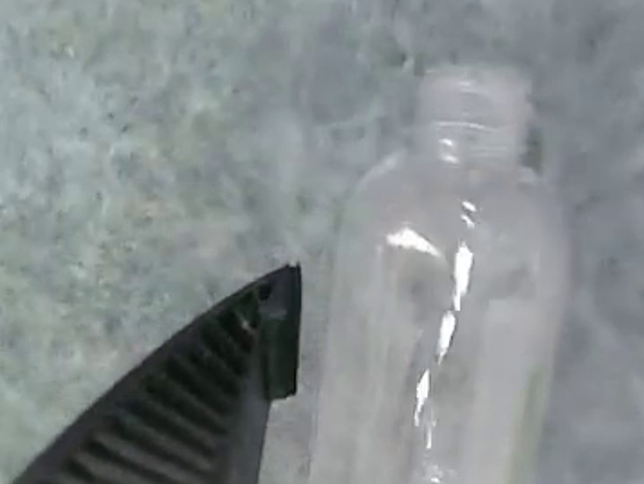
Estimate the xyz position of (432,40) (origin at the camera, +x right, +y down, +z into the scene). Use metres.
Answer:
(0.023, -0.042, 0.165)

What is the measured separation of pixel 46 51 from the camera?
0.161 m

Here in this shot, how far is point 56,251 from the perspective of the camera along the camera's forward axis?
0.562ft

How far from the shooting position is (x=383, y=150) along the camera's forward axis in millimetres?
170

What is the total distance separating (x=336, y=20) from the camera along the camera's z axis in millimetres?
163

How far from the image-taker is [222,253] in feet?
0.571

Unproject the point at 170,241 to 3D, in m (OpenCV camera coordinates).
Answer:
(-0.031, 0.000, 0.172)

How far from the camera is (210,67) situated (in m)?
0.164

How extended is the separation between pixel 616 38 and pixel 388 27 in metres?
0.049

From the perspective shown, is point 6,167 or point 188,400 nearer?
point 188,400

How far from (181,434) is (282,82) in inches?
3.42

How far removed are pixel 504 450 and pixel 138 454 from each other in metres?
0.106

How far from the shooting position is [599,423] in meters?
0.190

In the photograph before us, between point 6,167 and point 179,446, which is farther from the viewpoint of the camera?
point 6,167

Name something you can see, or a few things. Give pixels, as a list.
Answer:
- clear bottle (437, 365)

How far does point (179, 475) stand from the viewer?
0.304 feet

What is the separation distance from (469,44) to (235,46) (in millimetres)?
49
